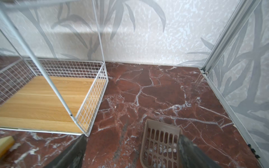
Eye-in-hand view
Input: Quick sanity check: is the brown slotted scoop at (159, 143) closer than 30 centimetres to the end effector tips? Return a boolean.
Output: true
